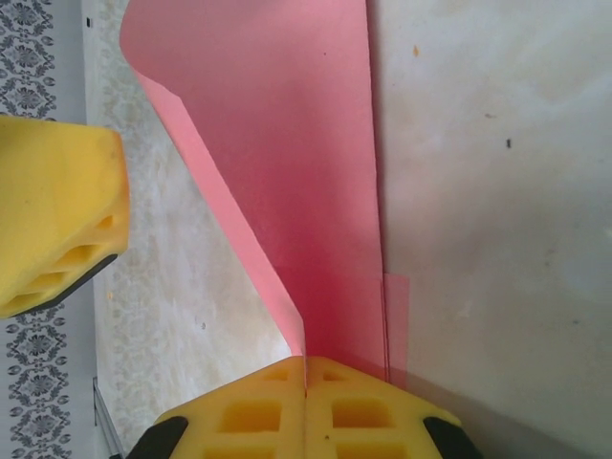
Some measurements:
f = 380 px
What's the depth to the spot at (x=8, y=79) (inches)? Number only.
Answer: 19.8
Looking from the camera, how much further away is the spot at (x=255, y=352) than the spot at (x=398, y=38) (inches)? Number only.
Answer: 2.2
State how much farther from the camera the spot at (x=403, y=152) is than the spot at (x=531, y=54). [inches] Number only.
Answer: 0.8
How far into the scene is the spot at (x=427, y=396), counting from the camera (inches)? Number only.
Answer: 2.9
